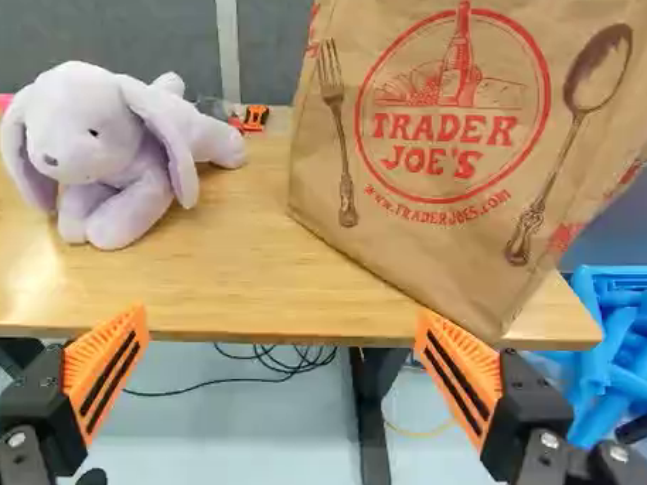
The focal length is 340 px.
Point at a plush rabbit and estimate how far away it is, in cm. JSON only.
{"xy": [109, 152], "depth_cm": 35.2}
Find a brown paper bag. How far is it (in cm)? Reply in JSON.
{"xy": [443, 103], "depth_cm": 33.8}
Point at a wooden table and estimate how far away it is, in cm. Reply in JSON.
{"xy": [217, 300], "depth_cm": 36.6}
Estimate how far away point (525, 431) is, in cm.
10.8
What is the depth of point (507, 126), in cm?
30.2
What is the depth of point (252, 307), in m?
0.36
